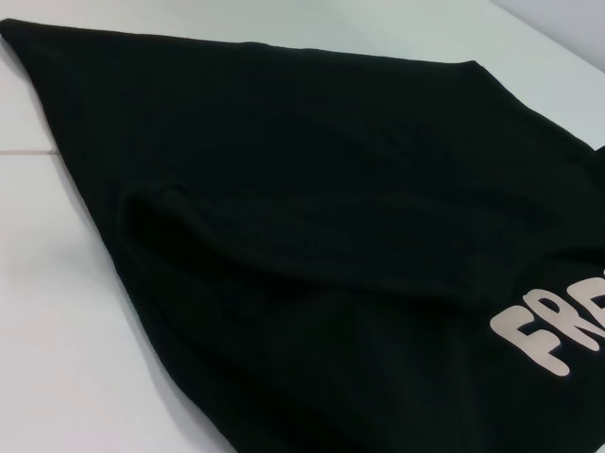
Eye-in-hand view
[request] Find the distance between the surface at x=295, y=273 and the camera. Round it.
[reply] It's 29 centimeters away.
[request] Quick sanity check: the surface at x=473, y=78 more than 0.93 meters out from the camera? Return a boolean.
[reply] False
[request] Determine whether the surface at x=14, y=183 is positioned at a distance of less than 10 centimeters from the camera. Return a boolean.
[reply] False
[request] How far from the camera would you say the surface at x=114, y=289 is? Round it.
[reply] It's 27 centimeters away.
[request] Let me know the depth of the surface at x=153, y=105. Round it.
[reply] 40 centimeters.
